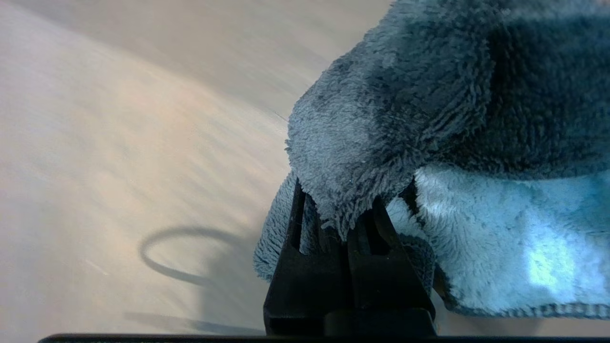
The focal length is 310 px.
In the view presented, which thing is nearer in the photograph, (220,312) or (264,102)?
(264,102)

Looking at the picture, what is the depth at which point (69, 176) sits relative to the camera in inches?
8.99

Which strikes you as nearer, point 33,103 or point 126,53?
point 126,53

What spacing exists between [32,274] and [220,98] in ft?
0.834

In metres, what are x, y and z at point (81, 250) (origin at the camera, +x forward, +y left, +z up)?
(0.237, 0.173, -0.057)

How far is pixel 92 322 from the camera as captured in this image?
247 mm

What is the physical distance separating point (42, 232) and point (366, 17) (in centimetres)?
29.6

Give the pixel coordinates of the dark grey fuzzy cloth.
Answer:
(429,105)

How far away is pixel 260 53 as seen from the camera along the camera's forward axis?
0.155 metres

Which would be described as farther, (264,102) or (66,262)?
(66,262)

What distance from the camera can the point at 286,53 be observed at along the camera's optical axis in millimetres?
150

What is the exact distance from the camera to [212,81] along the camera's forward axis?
0.168m

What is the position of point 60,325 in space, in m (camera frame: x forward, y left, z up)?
(0.265, 0.212, -0.129)

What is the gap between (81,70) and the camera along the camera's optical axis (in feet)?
0.672

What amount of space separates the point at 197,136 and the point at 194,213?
46mm

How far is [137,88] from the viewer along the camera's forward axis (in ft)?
0.620

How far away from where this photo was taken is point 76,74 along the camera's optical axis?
208 millimetres

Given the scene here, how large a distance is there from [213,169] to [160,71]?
66 mm
